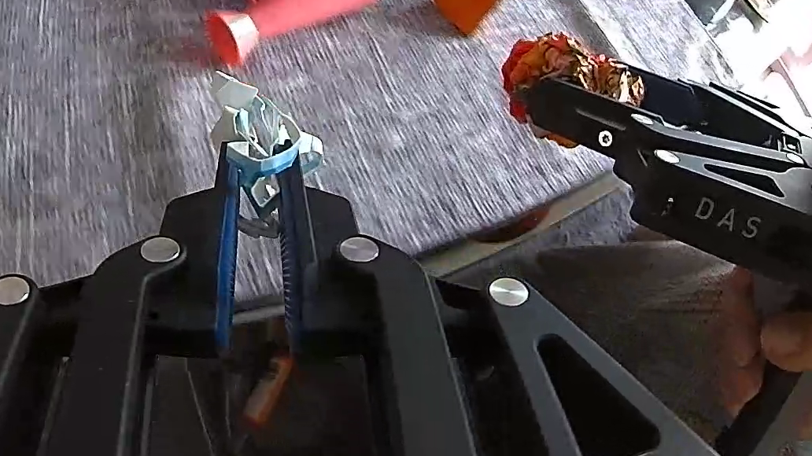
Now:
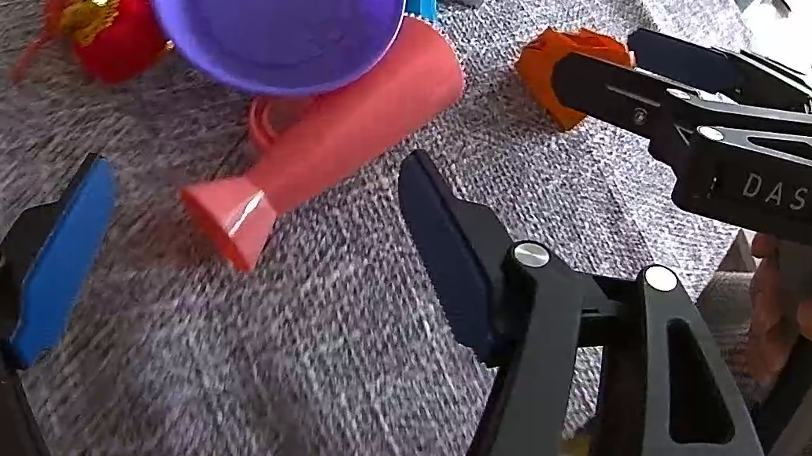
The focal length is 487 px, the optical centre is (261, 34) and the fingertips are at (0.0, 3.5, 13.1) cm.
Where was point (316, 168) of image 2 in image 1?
[283, 16]
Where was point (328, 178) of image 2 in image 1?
[290, 24]
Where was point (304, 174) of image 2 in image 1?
[276, 17]
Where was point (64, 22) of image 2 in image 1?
out of view
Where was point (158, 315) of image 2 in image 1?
[185, 88]
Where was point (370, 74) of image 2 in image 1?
out of view
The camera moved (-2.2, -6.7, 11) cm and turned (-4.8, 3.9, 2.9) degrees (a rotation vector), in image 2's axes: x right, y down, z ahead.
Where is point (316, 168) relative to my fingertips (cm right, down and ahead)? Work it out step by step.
Match in image 1: (283, 16)
Lens distortion: small
With the camera's turn undone = (283, 16) rotated by (4.8, -3.9, -2.9) degrees = (248, -25)
Shift in y = -25 - 168 = -193 px
Pixels from centre = -25 - 34 = -59 px
Depth = (focal length × move down - pixels from centre × move ahead) / shift = (487 × (-6.7) - (-59) × 11) / (-193) = (-3262.9 - (-649)) / (-193) = -2613.9 / (-193) = 13.5 cm
Right of the camera = (x - centre x) × depth / focal length = (316 - 261) × 13.5 / 487 = 1.5 cm
Down from the camera = (y - centre y) × depth / focal length = (168 - 34) × 13.5 / 487 = 3.7 cm
From the fingertips = (right, down, depth) - fingertips = (1.5, 3.7, 13.5) - (0.0, 3.5, 13.1) = (1.5, 0.2, 0.4) cm
Between the fingers? yes
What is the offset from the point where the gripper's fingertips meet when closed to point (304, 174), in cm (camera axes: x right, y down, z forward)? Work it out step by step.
Match in image 1: (276, 17)
Lens distortion: small
With the camera's turn undone = (276, 17) rotated by (4.8, -3.9, -2.9) degrees = (241, -24)
Shift in y = -24 - 174 = -198 px
Pixels from centre = -24 - 34 = -58 px
Depth = (focal length × move down - pixels from centre × move ahead) / shift = (487 × (-6.7) - (-58) × 11) / (-198) = (-3262.9 - (-638)) / (-198) = -2624.9 / (-198) = 13.3 cm
Right of the camera = (x - centre x) × depth / focal length = (304 - 261) × 13.3 / 487 = 1.2 cm
Down from the camera = (y - centre y) × depth / focal length = (174 - 34) × 13.3 / 487 = 3.8 cm
From the fingertips = (right, down, depth) - fingertips = (1.2, 3.8, 13.3) - (0.0, 3.5, 13.1) = (1.2, 0.3, 0.2) cm
Between the fingers? yes
